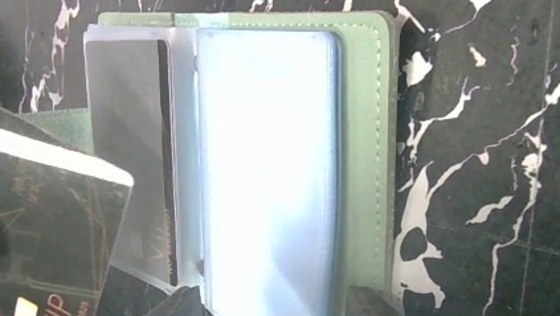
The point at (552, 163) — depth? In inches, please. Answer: 4.4 in
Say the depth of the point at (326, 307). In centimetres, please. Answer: 14.9 cm
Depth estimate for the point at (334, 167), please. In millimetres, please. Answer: 141 mm
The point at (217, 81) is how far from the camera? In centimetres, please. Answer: 17.0 cm
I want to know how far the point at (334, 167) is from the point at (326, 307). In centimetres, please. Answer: 3.8 cm
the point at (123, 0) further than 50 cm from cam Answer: no
